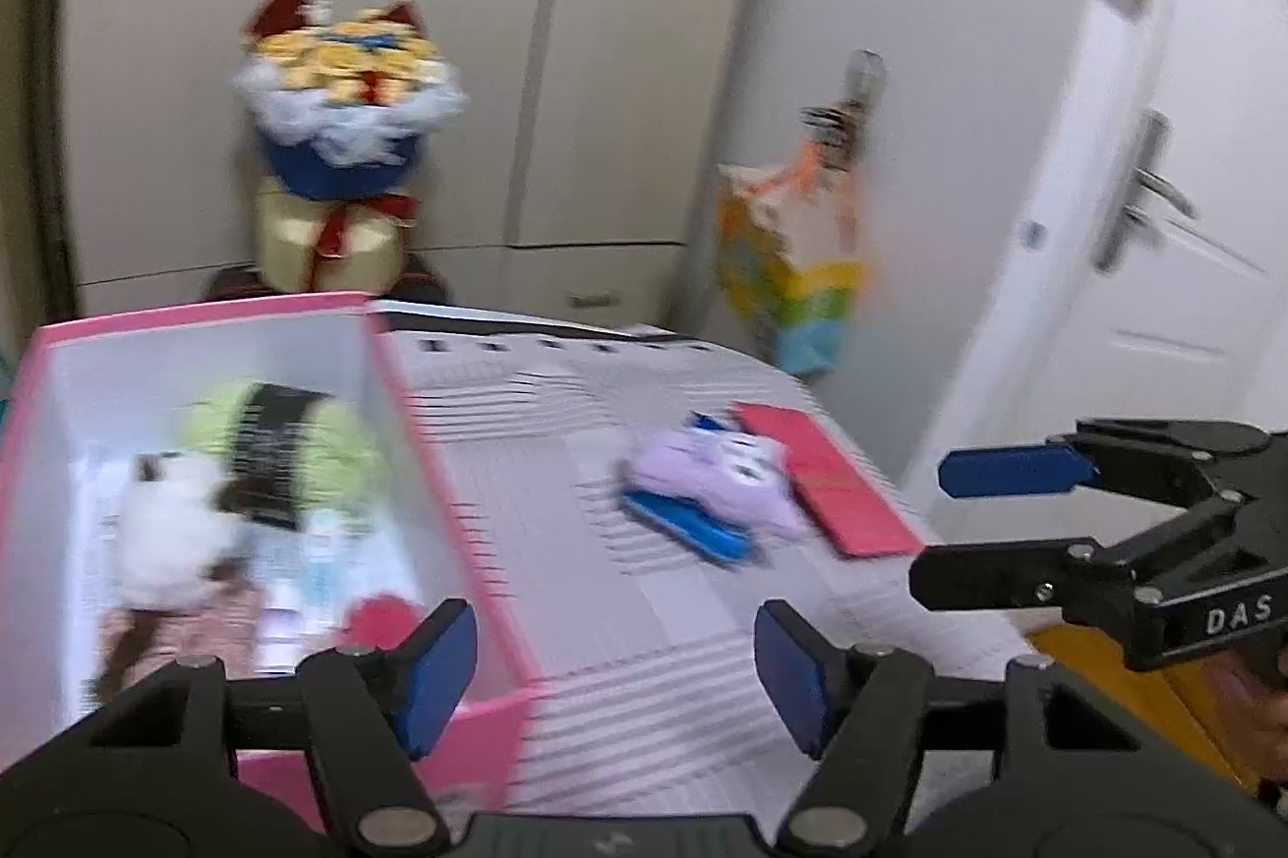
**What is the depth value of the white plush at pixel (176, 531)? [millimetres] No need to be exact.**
296

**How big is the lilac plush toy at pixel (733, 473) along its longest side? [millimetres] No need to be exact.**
97

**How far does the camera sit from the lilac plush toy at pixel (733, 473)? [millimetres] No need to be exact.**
441

